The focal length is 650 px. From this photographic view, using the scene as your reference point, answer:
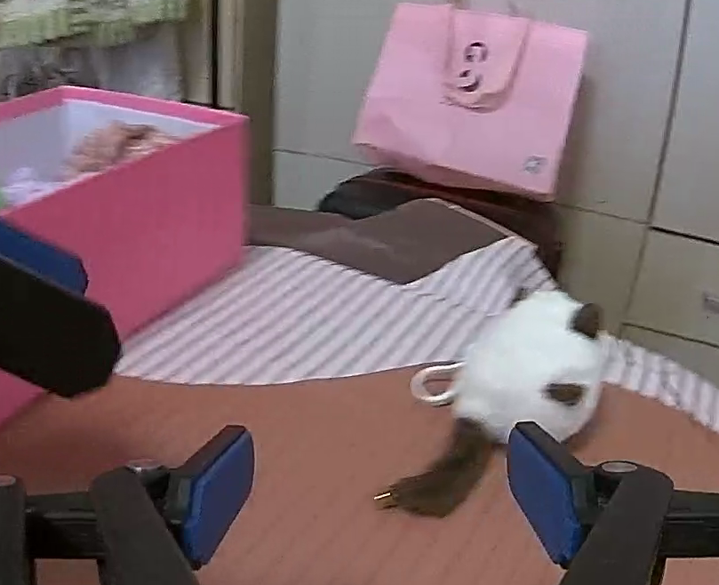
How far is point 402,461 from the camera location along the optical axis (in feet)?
1.05

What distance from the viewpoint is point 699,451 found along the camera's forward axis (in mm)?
331

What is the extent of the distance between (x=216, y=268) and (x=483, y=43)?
0.66 m

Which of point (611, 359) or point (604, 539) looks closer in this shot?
point (604, 539)

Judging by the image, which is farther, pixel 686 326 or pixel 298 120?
pixel 298 120

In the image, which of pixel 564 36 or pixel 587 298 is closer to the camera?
pixel 564 36

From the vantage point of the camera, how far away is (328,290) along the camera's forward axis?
1.521ft

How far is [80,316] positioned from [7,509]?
0.151ft

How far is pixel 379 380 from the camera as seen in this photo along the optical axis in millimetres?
378

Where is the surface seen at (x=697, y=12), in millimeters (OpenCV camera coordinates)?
(512, -427, 851)

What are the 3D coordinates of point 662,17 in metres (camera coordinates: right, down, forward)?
(0.462, -0.423, 0.878)

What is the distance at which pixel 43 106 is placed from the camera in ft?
1.64

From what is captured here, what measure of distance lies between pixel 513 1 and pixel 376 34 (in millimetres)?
246

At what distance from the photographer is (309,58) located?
45.15 inches

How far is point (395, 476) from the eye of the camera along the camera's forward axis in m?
0.31

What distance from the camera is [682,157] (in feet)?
3.14

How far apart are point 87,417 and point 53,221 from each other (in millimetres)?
104
